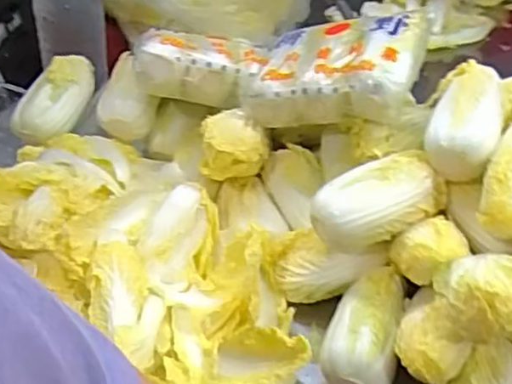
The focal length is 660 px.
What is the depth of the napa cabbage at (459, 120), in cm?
68.1
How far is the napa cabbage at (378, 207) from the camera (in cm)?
66.8
